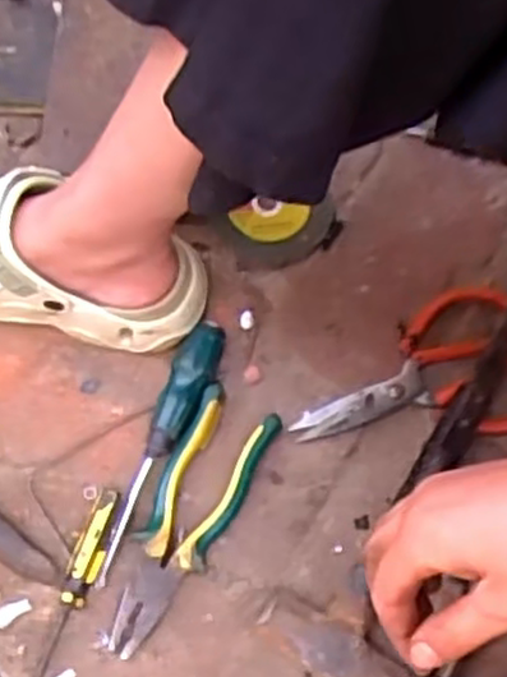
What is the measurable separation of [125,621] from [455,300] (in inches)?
13.41

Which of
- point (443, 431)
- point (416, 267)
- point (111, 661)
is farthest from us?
point (416, 267)

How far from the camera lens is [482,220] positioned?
2.413ft

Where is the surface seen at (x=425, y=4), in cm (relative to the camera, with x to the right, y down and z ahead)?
(6.0, -11.7, 32.6)

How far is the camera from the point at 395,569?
40.9cm

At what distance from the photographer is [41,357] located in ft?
2.08

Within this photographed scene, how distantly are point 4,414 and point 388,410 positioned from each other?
27.7 cm

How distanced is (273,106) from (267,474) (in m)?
0.32

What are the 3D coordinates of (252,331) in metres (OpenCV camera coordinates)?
(-0.002, -0.005, 0.668)

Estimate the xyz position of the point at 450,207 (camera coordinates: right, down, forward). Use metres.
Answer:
(0.156, -0.104, 0.739)

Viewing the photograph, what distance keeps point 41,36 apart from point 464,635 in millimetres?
556

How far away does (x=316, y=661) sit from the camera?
558mm

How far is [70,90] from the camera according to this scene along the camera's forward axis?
65.1 cm

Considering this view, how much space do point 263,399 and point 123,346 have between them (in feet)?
0.36

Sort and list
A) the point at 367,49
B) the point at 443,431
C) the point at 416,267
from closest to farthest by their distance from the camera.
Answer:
1. the point at 367,49
2. the point at 443,431
3. the point at 416,267

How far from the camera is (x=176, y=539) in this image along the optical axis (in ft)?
1.98

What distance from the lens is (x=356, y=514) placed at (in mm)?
632

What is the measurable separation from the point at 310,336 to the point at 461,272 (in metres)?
0.13

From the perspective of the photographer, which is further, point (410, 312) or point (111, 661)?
point (410, 312)

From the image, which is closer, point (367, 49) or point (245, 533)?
point (367, 49)

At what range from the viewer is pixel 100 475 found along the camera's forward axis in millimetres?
618

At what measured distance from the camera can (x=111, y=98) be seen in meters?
0.65

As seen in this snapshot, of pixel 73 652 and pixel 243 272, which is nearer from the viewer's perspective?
pixel 73 652
